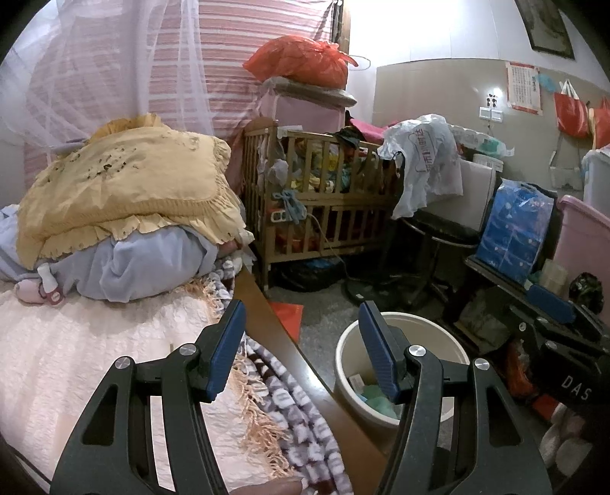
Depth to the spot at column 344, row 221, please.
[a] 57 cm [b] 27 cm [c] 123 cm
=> [c] 123 cm
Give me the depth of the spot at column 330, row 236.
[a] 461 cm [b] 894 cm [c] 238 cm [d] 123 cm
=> [d] 123 cm
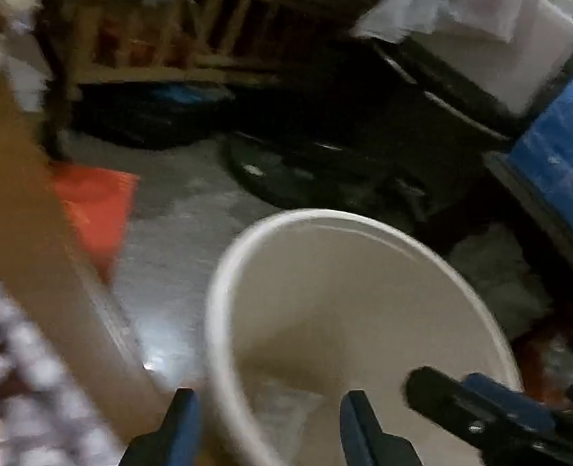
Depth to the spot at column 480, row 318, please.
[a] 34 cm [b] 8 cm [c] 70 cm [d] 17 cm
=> [a] 34 cm
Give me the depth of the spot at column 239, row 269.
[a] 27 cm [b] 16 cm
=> [a] 27 cm
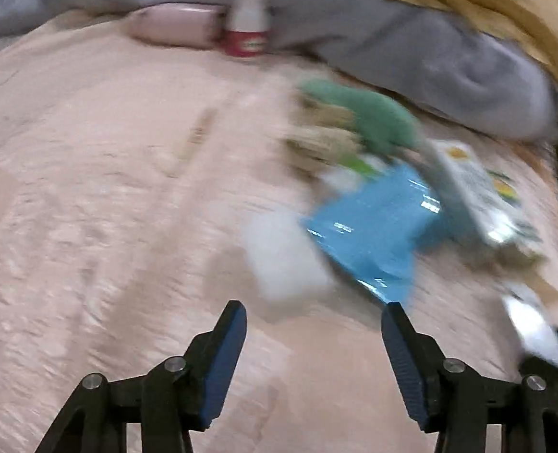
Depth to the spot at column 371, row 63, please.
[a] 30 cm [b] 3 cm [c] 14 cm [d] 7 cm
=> [a] 30 cm
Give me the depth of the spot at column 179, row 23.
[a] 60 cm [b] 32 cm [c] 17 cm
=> [b] 32 cm
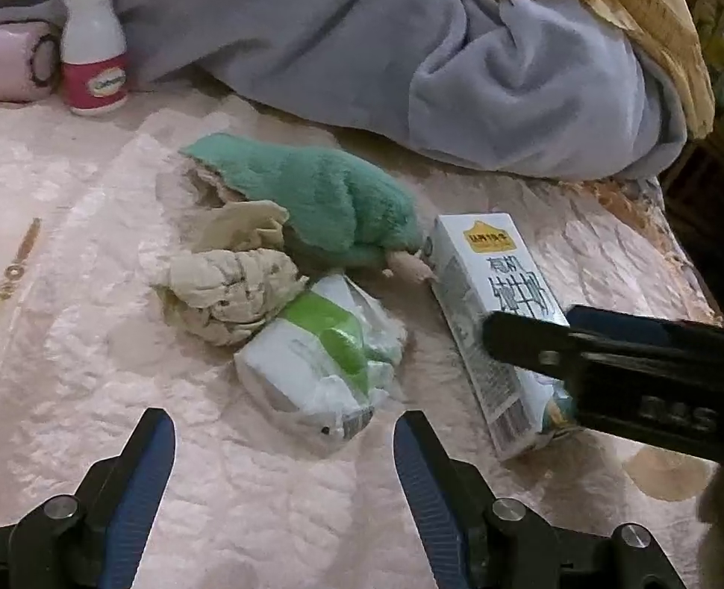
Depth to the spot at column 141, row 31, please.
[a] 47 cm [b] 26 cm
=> [b] 26 cm
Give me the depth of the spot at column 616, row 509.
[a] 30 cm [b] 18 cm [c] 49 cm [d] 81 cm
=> [b] 18 cm
